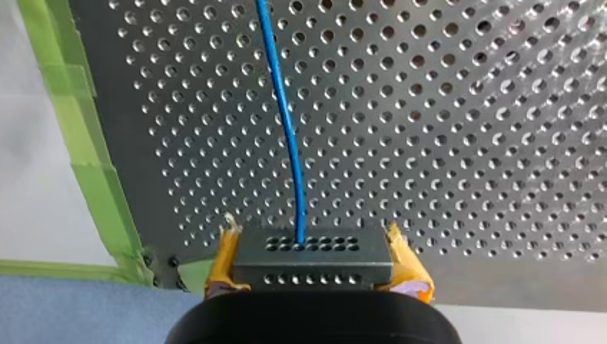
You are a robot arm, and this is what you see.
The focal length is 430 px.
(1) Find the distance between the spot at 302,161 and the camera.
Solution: 352 millimetres.
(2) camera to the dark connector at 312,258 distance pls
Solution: 112 millimetres.
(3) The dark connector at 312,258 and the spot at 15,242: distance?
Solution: 483 millimetres.
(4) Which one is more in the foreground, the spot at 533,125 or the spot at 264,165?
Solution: The spot at 533,125.
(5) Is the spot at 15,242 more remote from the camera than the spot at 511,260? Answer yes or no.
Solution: Yes.
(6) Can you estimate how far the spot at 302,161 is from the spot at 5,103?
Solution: 263 millimetres.
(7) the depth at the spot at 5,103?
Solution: 373 millimetres.
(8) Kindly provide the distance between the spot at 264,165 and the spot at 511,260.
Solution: 229 millimetres.
